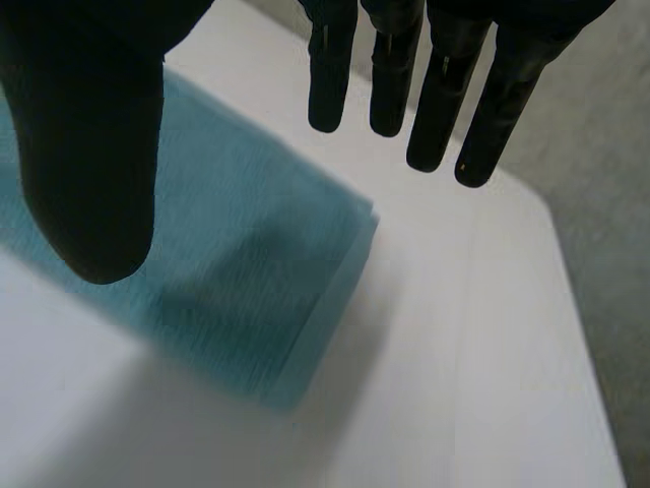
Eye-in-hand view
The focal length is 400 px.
Is pixel [374, 252] in excess of 10cm from the lens? Write 1 for yes and 0 for no.
Answer:
1
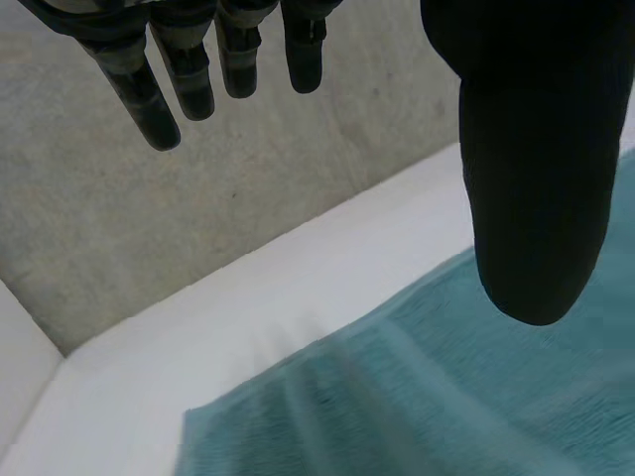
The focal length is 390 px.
Is pixel [449, 73] in excess of 40cm from the lens? Write 1 for yes and 0 for no.
Answer:
1
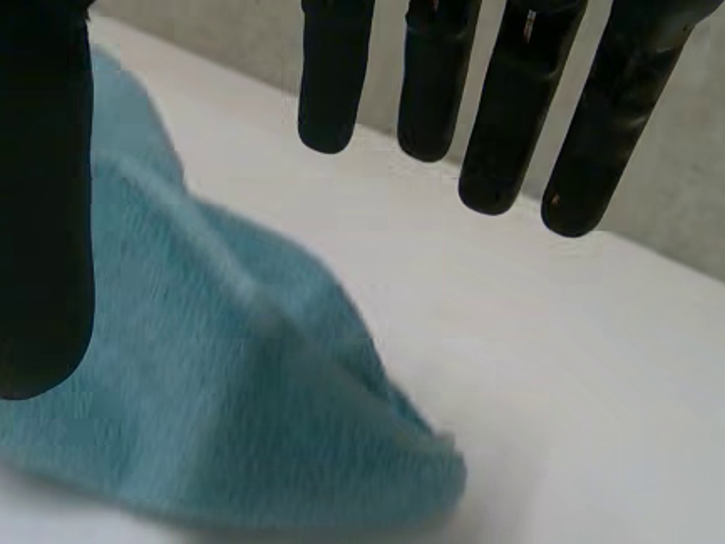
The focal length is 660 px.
Is pixel [292, 156] in excess of 100cm from the lens? Write 1 for yes and 0 for no.
Answer:
0
